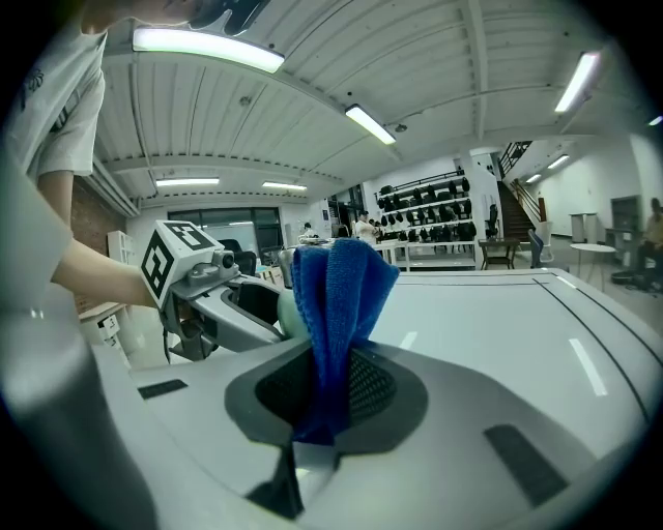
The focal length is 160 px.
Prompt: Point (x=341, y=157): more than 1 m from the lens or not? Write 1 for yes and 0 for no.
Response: 1

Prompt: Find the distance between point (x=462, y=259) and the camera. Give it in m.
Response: 2.80

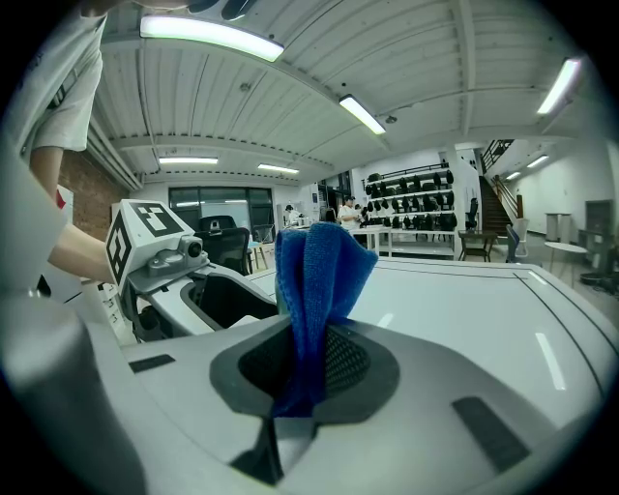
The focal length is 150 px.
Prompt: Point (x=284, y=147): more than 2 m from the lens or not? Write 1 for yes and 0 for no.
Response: 1

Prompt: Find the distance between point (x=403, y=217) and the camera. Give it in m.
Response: 2.99

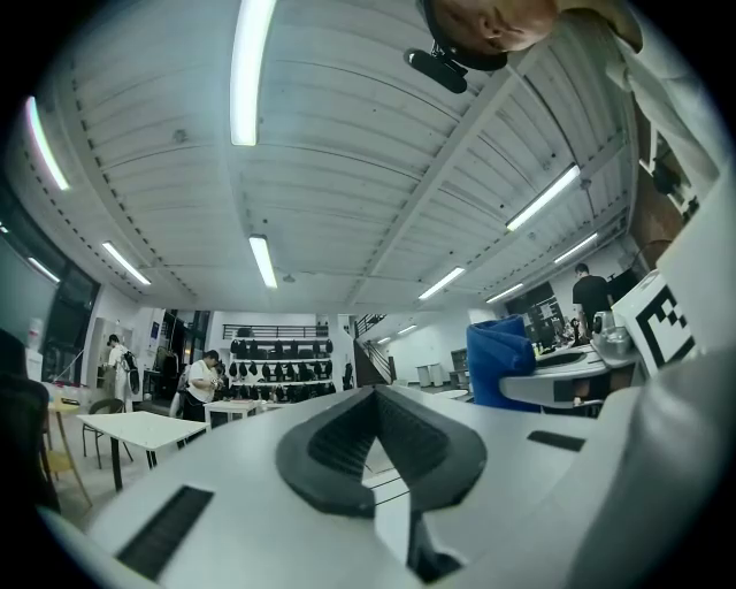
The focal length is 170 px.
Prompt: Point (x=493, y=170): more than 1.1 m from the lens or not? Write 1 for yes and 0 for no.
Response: 1

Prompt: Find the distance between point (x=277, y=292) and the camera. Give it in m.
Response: 3.51

